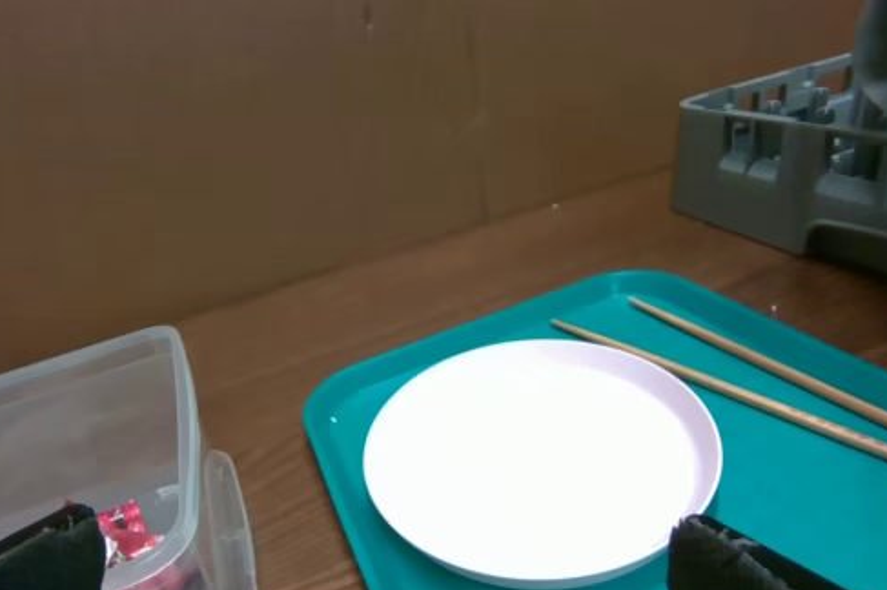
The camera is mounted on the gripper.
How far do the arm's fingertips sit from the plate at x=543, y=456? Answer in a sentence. The distance separating the plate from the fingertips is 25.4 centimeters.
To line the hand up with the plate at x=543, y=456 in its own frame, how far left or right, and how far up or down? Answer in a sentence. Aligning the claw with the plate at x=543, y=456 in the tool frame takes 8.7 centimeters right and 13.7 centimeters down.
